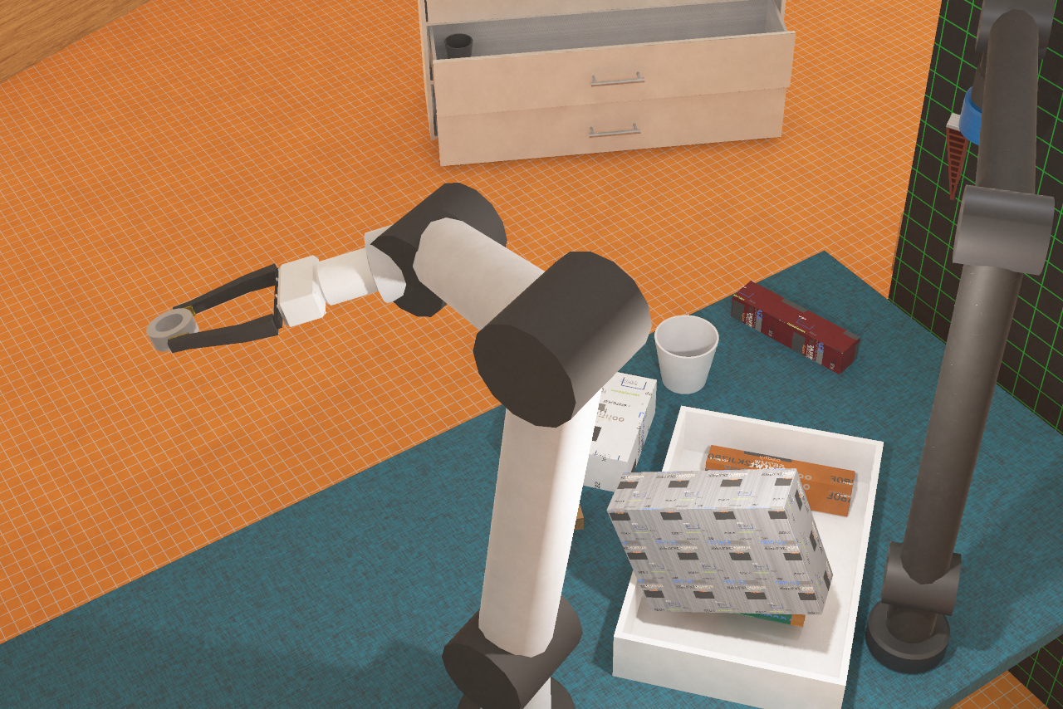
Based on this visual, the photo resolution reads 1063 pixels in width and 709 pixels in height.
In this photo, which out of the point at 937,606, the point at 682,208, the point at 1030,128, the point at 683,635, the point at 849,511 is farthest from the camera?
the point at 682,208

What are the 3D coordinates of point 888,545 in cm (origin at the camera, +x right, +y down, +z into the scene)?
(44.4, 23.7, 194.7)

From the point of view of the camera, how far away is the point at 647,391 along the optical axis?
2.064 meters

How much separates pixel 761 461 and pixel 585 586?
0.922ft

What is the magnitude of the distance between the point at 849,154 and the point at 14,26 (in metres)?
2.176

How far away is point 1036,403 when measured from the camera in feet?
7.769

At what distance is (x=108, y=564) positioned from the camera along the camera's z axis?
2921mm

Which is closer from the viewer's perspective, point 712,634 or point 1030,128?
point 1030,128

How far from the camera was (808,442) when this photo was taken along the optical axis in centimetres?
199.7

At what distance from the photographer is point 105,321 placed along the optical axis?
3423 mm

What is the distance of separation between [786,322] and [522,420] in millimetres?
942

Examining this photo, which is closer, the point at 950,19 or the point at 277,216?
the point at 950,19

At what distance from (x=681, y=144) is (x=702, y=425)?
191.4 cm

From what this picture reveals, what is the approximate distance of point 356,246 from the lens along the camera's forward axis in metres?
3.595

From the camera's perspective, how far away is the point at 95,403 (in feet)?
10.616

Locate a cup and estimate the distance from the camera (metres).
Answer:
(685, 352), 2.178 metres

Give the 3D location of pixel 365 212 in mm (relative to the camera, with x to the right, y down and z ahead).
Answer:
(-391, -334, 3688)

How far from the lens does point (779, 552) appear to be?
5.524ft
